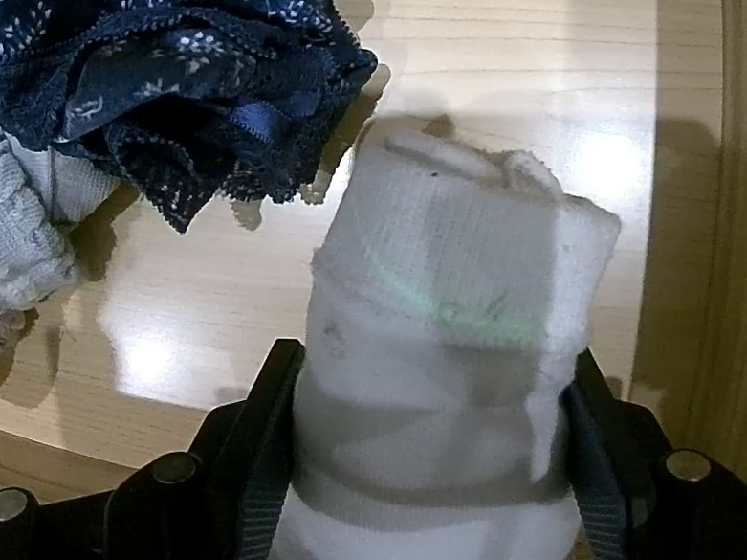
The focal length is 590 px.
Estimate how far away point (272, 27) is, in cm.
10.9
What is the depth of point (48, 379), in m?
0.142
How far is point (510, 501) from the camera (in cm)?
9.6
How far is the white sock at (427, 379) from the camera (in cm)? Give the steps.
True span ≈ 4.5 cm
Edges: (305, 362), (559, 399)
Span in the image = √((559 - 305)² + (399 - 362)²) = 257 px
Depth = focal length × true span / span in the image = 590 × 4.5 / 257 = 10.3 cm
